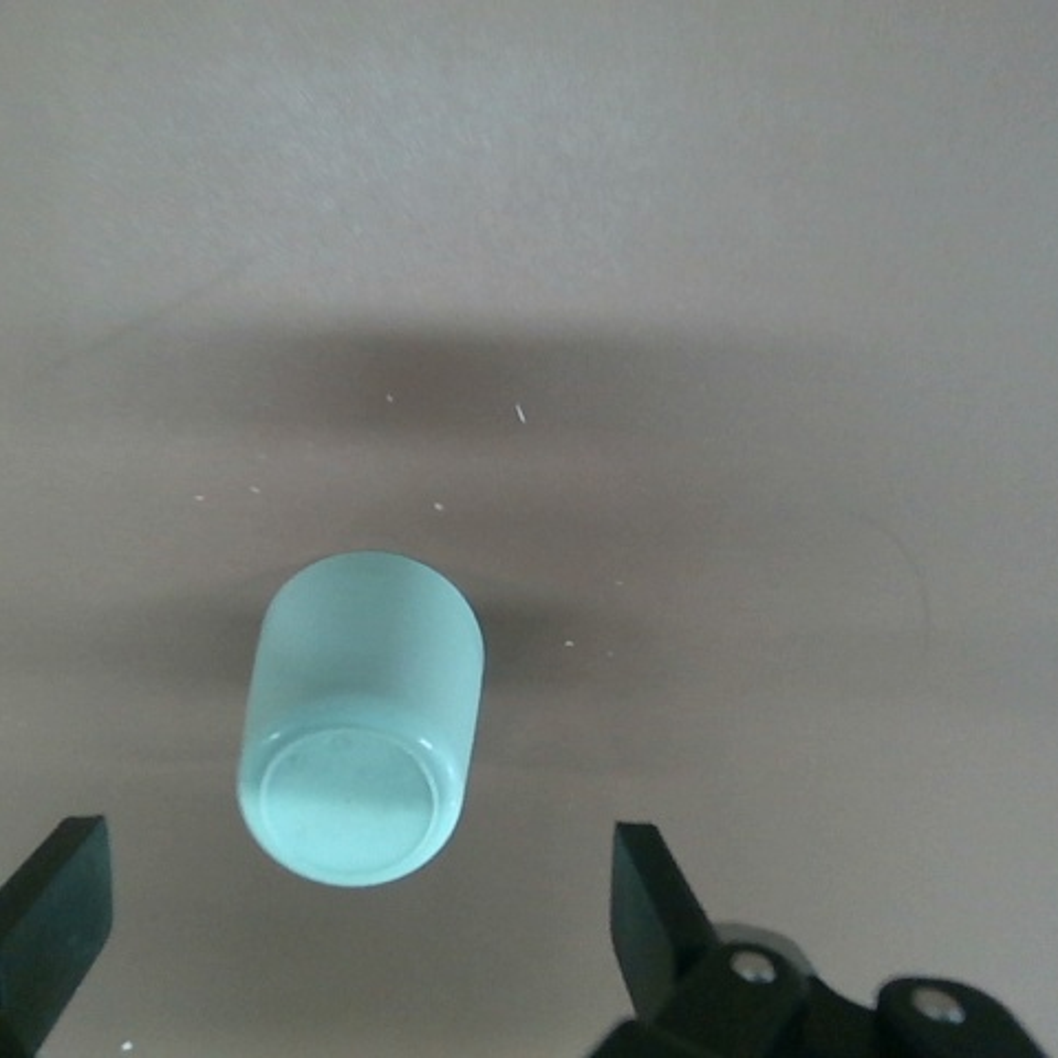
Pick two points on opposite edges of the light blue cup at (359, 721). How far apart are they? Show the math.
Actual size: about 10.1 cm
Opposite edges: (333, 882), (388, 554)
Size in pixels = sqrt((388 - 333)^2 + (882 - 554)^2) = 333 px
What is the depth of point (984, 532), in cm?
27.4
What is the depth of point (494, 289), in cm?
25.2
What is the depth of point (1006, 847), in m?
0.31
